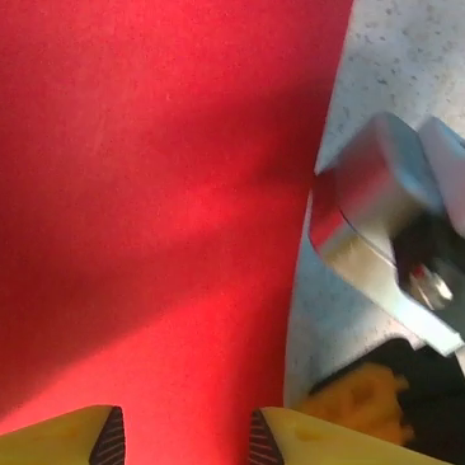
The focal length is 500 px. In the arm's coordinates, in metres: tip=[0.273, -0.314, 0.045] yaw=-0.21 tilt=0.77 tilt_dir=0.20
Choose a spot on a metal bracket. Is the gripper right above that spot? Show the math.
Metal bracket: at (385, 217)
Where the gripper would land: (98, 374)
Gap right in the picture: about 0.028 m
Gap up in the picture: about 0.040 m
Picture right, in the arm's axes = (cos(yaw), sin(yaw)) = (cos(-0.21), sin(-0.21)) = (0.978, -0.208)
Picture up, in the arm's axes = (-sin(yaw), cos(yaw)) = (0.208, 0.978)
Move = gap right * picture right + gap up * picture up = 0.028 * (0.978, -0.208) + 0.040 * (0.208, 0.978) = (0.036, 0.033) m
Goal = tip + move = (0.273, -0.314) + (0.036, 0.033) = (0.309, -0.281) m
Length of the move = sqrt(0.036^2 + 0.033^2) = 0.049 m
Lined up (within 0.02 m)? 0.049 >= 0.02, so no
